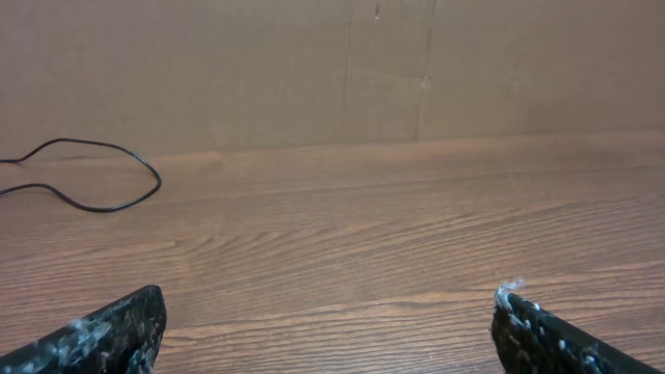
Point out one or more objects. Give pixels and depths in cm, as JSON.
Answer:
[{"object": "cardboard wall", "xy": [311, 62], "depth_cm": 56.3}]

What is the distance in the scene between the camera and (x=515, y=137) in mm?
691

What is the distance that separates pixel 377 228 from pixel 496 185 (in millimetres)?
225

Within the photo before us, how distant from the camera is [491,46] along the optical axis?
23.88 inches

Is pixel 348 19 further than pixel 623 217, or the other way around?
pixel 348 19

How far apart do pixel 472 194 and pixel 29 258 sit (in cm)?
54.2

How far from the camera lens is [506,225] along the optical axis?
420mm

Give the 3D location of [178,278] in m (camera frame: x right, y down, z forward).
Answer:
(-0.154, 0.090, 0.333)

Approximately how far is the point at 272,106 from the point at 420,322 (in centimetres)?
43.1

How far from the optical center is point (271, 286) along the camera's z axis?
0.327 meters

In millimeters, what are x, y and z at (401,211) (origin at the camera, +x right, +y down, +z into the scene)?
(89, 31, 444)

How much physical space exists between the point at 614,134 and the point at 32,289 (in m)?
0.994

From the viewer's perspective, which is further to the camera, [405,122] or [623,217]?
[405,122]

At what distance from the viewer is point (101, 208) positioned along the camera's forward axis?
439mm

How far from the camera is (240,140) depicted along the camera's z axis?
23.76 inches

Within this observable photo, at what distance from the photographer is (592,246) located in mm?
386

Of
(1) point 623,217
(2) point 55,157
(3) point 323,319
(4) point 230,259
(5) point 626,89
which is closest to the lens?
(3) point 323,319

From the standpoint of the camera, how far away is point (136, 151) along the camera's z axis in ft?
1.899
